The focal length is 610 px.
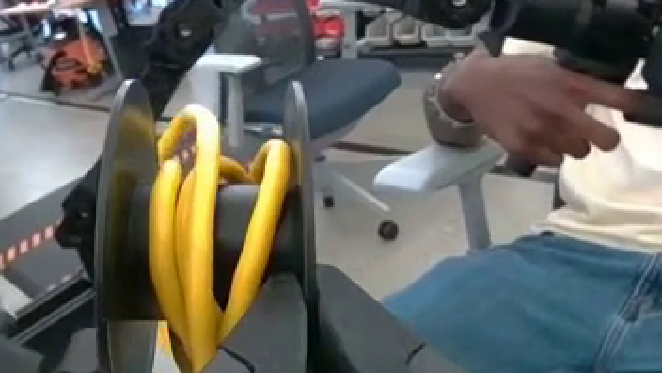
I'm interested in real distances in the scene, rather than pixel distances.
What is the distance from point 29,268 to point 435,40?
232.7 centimetres

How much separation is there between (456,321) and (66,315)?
1.534ft

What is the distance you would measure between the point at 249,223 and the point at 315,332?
33 mm

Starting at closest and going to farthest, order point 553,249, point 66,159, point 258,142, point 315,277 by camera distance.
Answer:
point 315,277, point 553,249, point 258,142, point 66,159

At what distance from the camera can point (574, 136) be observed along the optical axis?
49.2 centimetres

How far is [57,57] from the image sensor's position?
186.95 inches

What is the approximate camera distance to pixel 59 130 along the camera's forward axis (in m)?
3.99

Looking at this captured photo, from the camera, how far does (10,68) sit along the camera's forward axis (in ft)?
17.17

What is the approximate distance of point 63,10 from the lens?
170.27 inches

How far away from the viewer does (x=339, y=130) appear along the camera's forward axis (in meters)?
1.94

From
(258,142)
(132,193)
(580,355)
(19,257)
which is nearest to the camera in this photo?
(132,193)

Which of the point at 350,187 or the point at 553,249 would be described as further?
the point at 350,187

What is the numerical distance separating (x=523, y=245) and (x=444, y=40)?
2.65 m

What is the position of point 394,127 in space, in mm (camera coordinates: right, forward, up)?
(276, 2859, 272)

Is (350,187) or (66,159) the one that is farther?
(66,159)

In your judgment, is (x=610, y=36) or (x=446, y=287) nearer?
(x=610, y=36)

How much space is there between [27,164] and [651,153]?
3497 mm

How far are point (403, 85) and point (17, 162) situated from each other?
2.37m

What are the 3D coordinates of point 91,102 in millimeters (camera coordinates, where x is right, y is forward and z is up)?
(-1795, 4366, 628)

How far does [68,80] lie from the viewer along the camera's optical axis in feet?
15.61

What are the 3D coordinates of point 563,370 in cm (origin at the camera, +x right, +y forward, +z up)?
(26.0, 72.8, -20.8)

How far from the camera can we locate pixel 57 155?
352.0cm

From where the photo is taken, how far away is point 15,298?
216.8cm
